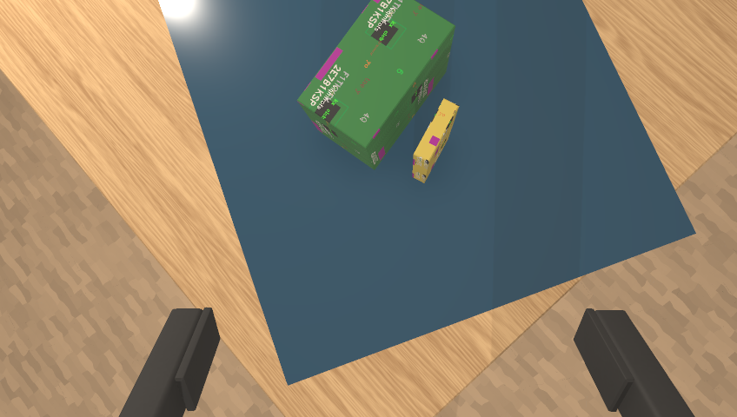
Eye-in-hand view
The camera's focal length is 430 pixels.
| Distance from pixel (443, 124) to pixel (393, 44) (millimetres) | 77 |
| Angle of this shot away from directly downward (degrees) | 8 |
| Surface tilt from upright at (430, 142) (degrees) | 90 |
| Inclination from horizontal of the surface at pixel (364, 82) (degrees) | 0 |
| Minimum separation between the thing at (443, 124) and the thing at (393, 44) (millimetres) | 27 |
